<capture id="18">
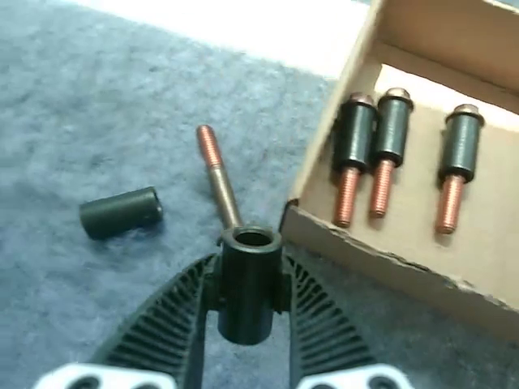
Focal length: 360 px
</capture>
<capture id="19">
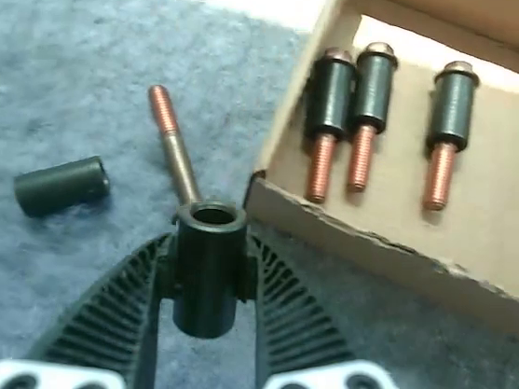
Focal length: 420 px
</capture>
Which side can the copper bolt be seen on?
right
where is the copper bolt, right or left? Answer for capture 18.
right
